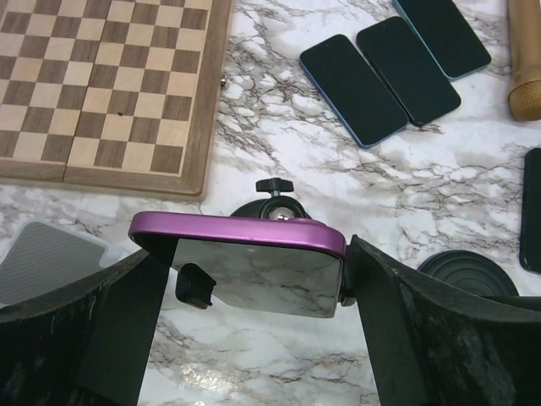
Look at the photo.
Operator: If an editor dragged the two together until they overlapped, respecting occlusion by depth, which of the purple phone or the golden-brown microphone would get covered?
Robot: the golden-brown microphone
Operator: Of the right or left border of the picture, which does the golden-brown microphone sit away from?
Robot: left
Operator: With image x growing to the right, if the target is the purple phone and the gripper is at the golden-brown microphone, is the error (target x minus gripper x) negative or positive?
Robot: negative
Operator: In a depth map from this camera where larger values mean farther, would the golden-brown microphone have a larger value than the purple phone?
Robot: yes
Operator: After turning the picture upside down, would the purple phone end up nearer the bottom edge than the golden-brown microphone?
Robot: no
